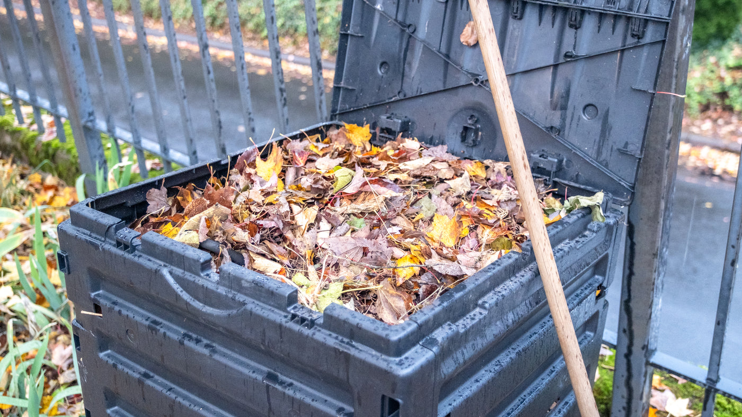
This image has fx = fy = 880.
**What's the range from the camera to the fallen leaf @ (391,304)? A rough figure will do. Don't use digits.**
One hundred thirty-four centimetres.

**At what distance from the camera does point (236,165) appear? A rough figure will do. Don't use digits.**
One hundred seventy-three centimetres.

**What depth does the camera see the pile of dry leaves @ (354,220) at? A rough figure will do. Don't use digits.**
One hundred fifty-seven centimetres.

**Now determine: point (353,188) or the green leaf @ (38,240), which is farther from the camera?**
The green leaf @ (38,240).

